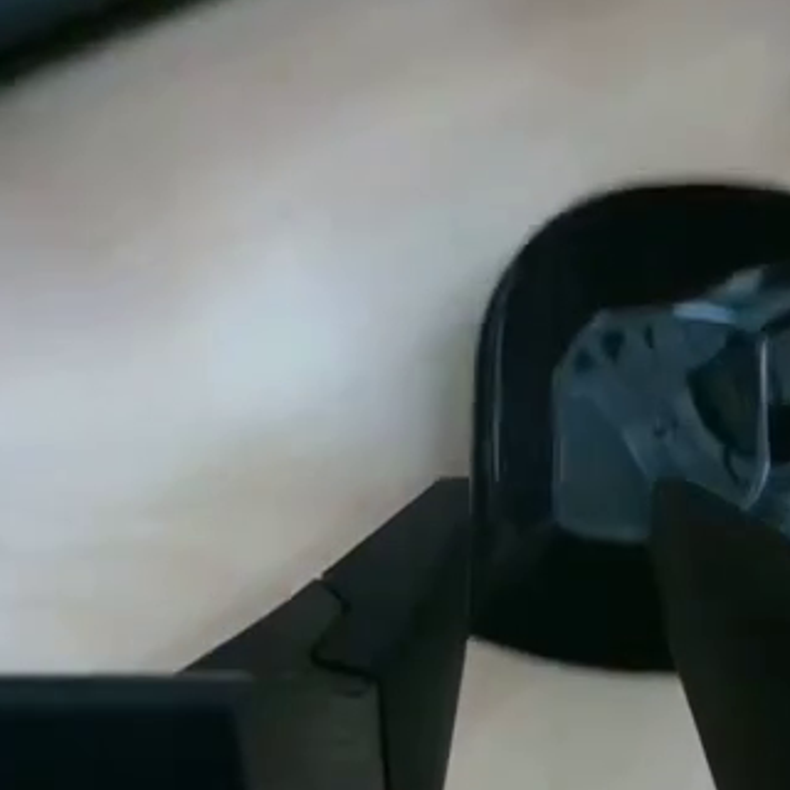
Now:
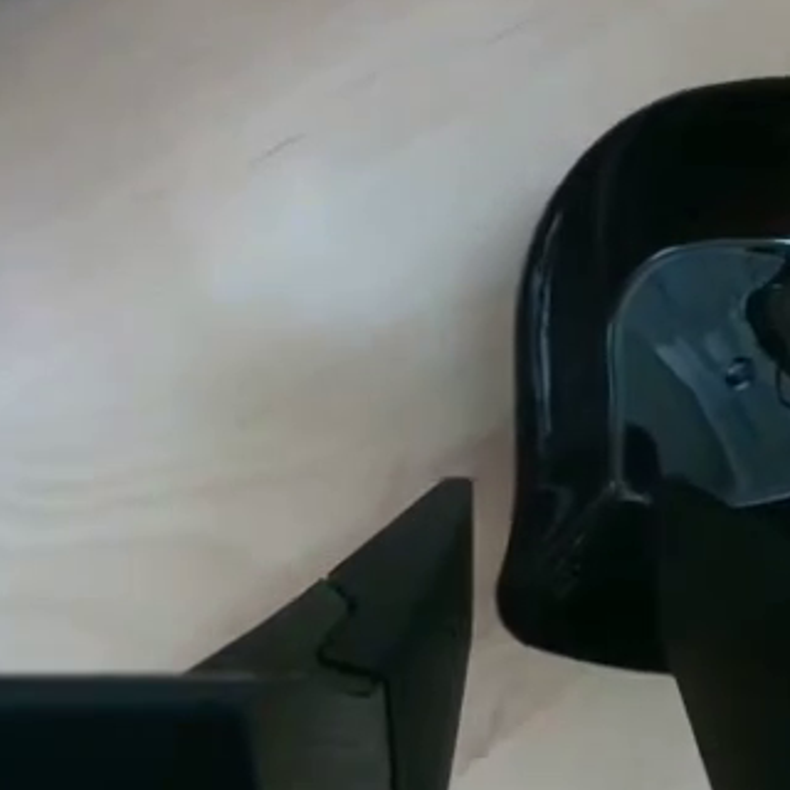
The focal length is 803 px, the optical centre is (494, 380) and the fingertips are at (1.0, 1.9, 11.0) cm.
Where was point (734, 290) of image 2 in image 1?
[658, 351]
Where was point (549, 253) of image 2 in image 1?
[501, 311]
